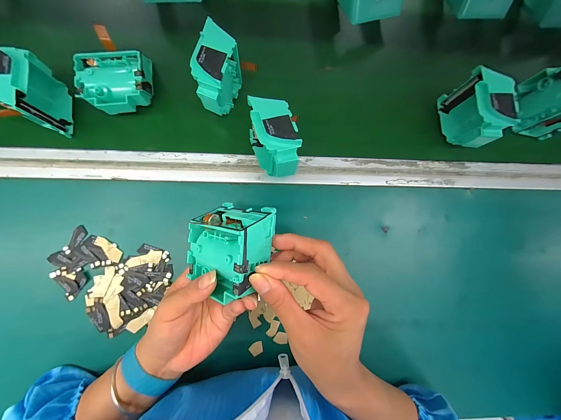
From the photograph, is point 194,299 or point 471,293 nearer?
point 194,299

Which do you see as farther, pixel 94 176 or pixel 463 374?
pixel 463 374

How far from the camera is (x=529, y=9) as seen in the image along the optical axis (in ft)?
1.21

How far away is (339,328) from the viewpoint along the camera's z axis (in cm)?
17.1

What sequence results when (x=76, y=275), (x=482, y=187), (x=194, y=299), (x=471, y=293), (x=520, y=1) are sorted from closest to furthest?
(x=194, y=299) → (x=76, y=275) → (x=482, y=187) → (x=520, y=1) → (x=471, y=293)

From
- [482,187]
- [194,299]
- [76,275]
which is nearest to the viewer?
[194,299]

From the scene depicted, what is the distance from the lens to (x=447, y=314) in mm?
584

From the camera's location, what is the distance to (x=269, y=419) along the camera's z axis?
0.675ft

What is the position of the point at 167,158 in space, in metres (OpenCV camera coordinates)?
(-0.146, -0.066, 0.310)

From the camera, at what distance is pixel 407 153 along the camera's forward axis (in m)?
0.38

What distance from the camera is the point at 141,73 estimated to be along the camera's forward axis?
0.29m

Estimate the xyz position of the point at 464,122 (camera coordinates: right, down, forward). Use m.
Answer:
(0.257, -0.123, 0.336)

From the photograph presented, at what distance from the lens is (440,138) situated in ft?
1.14

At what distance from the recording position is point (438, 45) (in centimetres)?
36.8

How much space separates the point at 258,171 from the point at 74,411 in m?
0.30

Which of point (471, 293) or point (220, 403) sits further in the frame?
point (471, 293)

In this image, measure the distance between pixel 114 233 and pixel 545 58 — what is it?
690 mm

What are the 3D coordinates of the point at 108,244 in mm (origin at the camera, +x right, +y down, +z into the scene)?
(-209, 42, 291)

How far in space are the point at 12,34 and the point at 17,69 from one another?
0.19 m

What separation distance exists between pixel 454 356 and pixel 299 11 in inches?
31.48

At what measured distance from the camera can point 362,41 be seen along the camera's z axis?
0.36 meters

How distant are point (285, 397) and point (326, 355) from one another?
8.4 cm

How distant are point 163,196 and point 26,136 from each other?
32.7 centimetres
